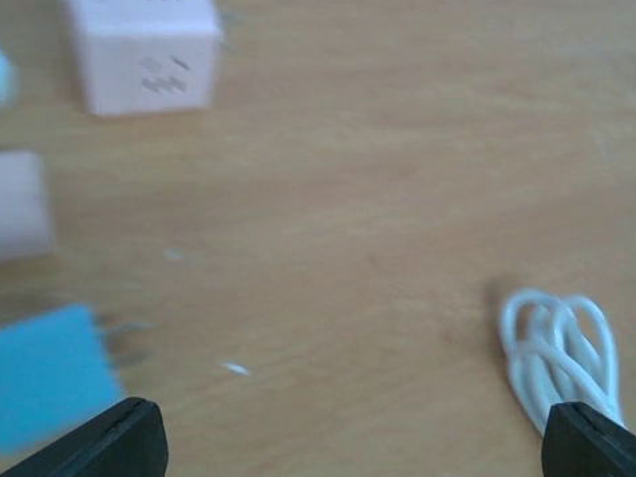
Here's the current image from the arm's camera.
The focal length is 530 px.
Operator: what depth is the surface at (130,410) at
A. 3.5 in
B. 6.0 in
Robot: A.
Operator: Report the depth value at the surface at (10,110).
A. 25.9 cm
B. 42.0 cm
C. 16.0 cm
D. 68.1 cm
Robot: A.
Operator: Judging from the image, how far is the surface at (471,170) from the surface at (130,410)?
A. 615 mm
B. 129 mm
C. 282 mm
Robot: C.
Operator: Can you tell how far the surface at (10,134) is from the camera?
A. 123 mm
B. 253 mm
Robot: B.
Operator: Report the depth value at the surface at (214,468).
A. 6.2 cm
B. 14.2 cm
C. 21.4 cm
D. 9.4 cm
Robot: C.
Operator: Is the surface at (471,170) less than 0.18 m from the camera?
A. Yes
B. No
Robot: B.
